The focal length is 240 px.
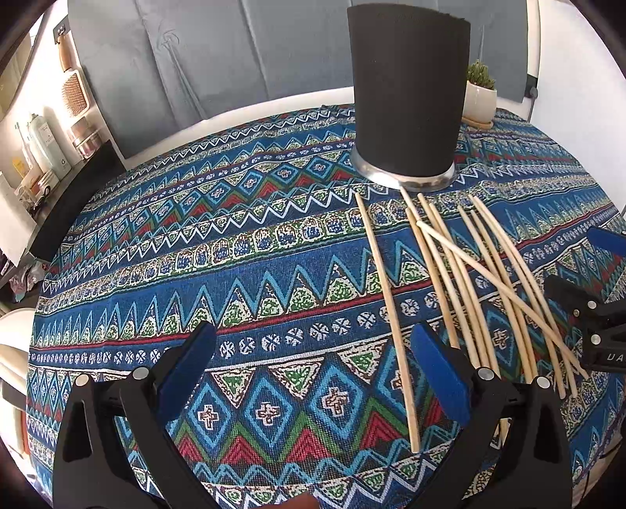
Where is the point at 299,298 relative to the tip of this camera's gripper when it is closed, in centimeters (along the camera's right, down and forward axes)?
(-0.8, -0.8, 1.9)

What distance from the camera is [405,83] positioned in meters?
0.134

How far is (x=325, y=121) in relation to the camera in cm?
31.9

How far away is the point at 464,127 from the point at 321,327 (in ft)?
1.224

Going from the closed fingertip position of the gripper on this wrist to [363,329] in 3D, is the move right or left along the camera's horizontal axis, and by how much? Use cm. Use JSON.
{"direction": "right", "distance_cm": 3.0}

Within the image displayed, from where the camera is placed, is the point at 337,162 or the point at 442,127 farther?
the point at 337,162

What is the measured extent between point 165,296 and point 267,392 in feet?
0.363

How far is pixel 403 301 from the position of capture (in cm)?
13.9

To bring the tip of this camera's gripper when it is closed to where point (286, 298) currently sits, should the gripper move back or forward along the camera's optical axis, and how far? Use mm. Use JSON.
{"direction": "forward", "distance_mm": 20}

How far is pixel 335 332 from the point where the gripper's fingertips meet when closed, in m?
0.017

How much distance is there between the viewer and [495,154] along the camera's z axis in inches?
9.25

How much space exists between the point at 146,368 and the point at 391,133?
217 millimetres

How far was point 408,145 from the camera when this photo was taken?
0.175 metres

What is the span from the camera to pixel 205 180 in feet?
0.853

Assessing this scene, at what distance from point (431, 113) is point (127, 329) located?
29.8 cm

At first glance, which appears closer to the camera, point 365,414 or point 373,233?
point 365,414

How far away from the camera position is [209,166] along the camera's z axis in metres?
0.282

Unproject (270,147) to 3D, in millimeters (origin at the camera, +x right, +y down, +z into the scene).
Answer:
(-53, -136, 283)

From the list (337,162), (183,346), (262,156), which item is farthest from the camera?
(262,156)

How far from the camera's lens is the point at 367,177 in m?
0.217

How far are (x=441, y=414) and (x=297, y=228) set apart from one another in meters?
0.161

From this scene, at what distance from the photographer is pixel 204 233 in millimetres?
202

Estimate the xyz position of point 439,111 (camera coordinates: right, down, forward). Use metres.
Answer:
(0.100, -0.113, 0.146)

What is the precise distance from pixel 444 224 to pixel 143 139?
604 millimetres

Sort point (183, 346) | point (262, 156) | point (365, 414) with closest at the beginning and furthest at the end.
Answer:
point (183, 346)
point (365, 414)
point (262, 156)

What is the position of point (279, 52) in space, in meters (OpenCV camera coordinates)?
(-0.063, -0.393, 0.343)

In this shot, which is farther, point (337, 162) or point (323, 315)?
point (337, 162)
